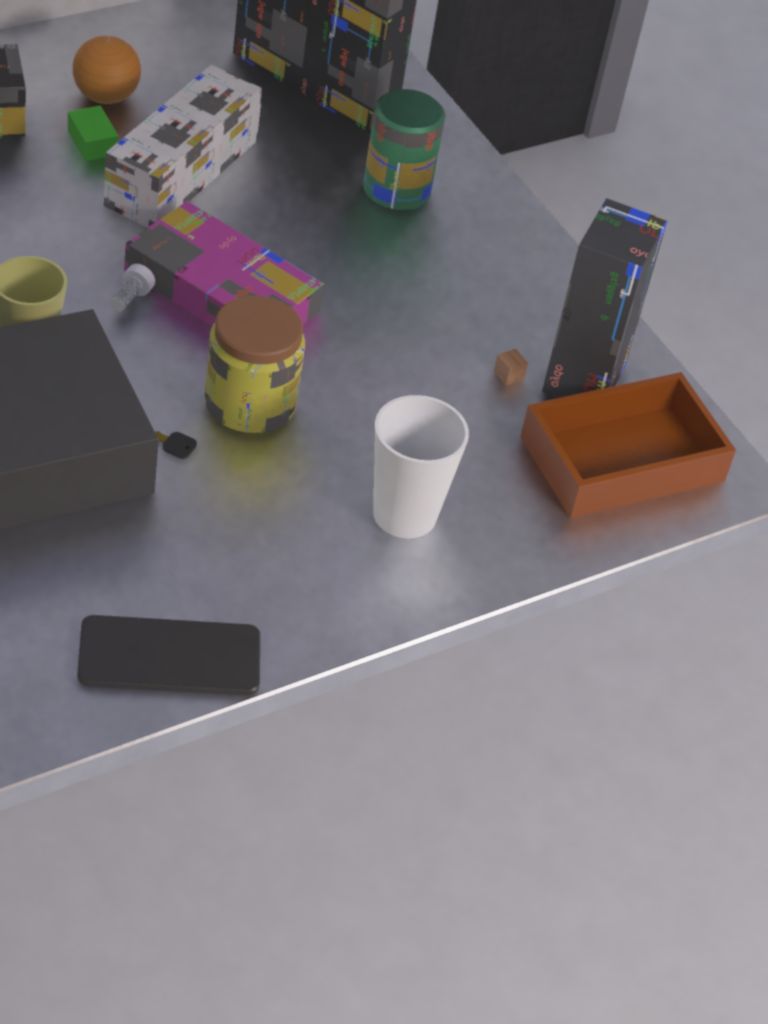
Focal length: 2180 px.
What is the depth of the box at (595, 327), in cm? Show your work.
True size ≈ 19.4 cm
Edges: (576, 393), (630, 207)
Apparent size = √((630 - 576)² + (393 - 207)²) = 194 px
Depth = focal length · true size / apparent size = 2180 · 19.4 / 194 = 218.0 cm
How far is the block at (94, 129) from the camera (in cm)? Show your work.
True size ≈ 4.3 cm
Edges: (74, 141), (109, 121)
Apparent size = √((109 - 74)² + (141 - 121)²) = 40 px
Depth = focal length · true size / apparent size = 2180 · 4.3 / 40 = 234.3 cm
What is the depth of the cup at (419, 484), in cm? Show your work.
True size ≈ 13.1 cm
Edges: (418, 536), (422, 396)
Apparent size = √((422 - 418)² + (536 - 396)²) = 140 px
Depth = focal length · true size / apparent size = 2180 · 13.1 / 140 = 204.0 cm
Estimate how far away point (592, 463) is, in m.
2.104
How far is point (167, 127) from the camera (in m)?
2.260
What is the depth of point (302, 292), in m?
2.164
